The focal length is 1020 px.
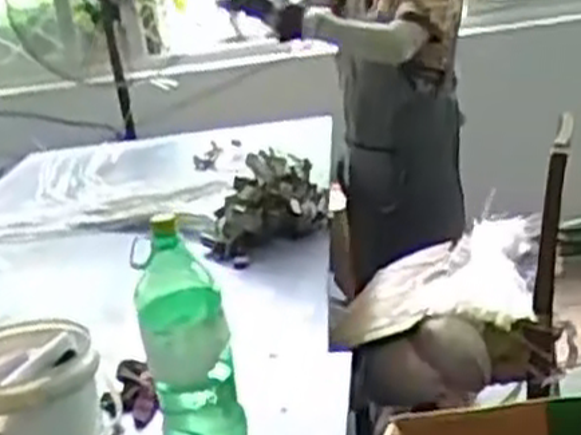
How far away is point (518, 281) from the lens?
212.0cm

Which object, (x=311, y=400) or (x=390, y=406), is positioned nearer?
(x=311, y=400)

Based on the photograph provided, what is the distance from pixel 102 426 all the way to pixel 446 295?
80.8 cm

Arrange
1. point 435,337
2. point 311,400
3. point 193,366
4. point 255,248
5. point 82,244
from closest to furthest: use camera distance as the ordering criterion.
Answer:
1. point 193,366
2. point 311,400
3. point 435,337
4. point 255,248
5. point 82,244

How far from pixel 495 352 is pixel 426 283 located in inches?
9.98

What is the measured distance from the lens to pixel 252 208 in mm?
2311

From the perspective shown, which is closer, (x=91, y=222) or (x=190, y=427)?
(x=190, y=427)

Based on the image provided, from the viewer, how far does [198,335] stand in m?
1.197

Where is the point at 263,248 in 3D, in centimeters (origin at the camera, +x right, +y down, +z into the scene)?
(-5.8, 6.6, 217.6)

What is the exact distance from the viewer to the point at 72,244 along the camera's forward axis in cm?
266.9

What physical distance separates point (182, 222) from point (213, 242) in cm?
15.2

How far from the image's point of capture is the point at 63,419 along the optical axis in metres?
1.352

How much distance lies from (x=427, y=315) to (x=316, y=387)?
54.0 cm

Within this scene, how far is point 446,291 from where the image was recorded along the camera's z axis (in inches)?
79.21

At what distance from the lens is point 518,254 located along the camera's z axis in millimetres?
2215

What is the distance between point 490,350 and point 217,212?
0.717 meters

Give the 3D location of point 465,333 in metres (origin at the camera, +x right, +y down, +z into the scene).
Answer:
(0.328, 0.219, 1.903)

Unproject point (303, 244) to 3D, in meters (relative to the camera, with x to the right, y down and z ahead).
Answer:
(0.029, 0.062, 2.360)

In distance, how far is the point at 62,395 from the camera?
131.9cm

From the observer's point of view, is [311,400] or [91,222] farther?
[91,222]

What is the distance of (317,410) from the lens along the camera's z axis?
1.403 m

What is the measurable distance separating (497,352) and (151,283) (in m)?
0.915

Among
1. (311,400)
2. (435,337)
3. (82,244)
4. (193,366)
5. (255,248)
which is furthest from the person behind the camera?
(82,244)
